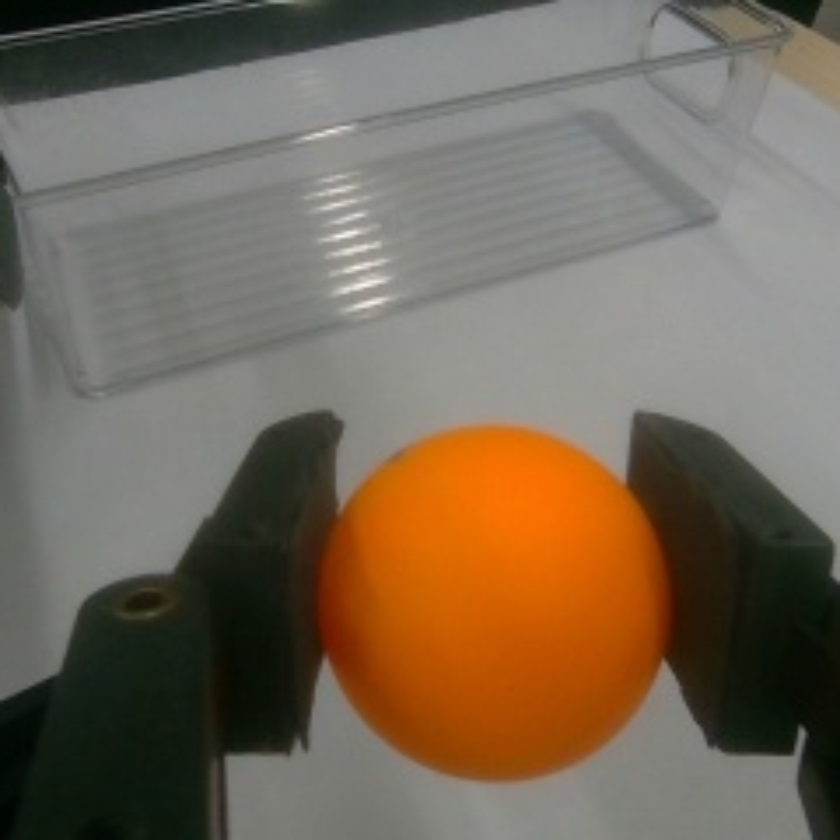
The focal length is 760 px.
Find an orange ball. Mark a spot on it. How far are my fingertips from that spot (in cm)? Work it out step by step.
Where the fingertips would meet: at (475, 464), depth ≈ 11.2 cm
Orange ball: at (495, 610), depth ≈ 6.2 cm
Ahead = object depth - fingertip depth = 6.2 - 11.2 = -5.0 cm
Right of the fingertips ≈ -0.2 cm
Down from the fingertips ≈ 0.9 cm
Distance = √(ahead² + right² + down²) = √((-5.0)² + (-0.2)² + 0.9²) = 5.1 cm
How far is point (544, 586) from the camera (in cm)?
6.2
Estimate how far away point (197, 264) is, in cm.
23.4
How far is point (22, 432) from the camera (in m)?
0.234
